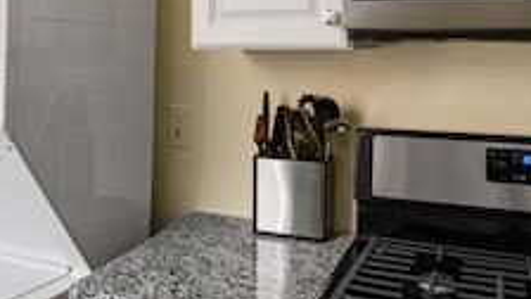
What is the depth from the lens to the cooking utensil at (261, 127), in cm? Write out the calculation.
Edges: (266, 90), (259, 155)
Real size across the line of sight ≈ 17.8 cm
Size in the image = √((266 − 259)² + (155 − 90)²) = 65 px
Focal length ≈ 680 px
Depth = focal length × real size / size in the image = 680 × 17.8 / 65 = 186.2 cm
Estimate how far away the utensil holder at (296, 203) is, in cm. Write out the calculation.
Edges: (291, 158), (291, 238)
Real size across the line of sight ≈ 20.8 cm
Size in the image = 238 − 158 = 80 px
Depth = focal length × real size / size in the image = 680 × 20.8 / 80 = 176.8 cm
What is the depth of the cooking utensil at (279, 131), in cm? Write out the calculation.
Edges: (279, 105), (279, 158)
Real size across the line of sight ≈ 14.2 cm
Size in the image = 158 − 105 = 53 px
Depth = focal length × real size / size in the image = 680 × 14.2 / 53 = 182.2 cm
